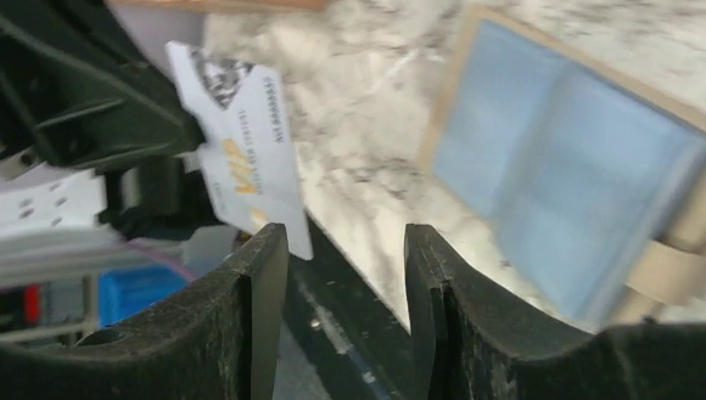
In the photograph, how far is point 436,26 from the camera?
12.21 inches

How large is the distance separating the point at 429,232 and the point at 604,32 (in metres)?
0.147

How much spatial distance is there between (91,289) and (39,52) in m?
2.292

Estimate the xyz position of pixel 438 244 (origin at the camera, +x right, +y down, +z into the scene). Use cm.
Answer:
(2.0, 1.0, 12.0)

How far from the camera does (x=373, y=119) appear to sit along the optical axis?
378mm

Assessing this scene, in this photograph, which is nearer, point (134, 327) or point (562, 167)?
point (134, 327)

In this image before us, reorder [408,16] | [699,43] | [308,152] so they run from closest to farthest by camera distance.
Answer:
[699,43] < [408,16] < [308,152]

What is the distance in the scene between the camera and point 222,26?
655 mm

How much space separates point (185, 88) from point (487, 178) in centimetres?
15.6

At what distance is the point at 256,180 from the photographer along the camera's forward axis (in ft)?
0.665

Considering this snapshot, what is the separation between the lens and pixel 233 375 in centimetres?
9.0

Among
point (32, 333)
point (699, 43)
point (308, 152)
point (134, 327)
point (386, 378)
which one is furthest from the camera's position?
point (32, 333)

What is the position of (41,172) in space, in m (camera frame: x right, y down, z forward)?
(-0.288, -0.027, 0.495)

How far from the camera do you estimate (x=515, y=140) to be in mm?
253

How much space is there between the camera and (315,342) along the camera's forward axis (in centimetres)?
47.8

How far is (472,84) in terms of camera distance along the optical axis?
0.912 ft

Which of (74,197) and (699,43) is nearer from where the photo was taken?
(699,43)

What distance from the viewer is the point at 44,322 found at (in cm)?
220.5

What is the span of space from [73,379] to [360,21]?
367mm

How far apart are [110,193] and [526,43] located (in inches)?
15.93

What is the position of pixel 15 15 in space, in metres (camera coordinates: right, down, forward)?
(-0.130, -0.071, 0.202)

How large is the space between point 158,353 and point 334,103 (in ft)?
1.227

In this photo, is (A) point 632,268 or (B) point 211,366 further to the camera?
(A) point 632,268
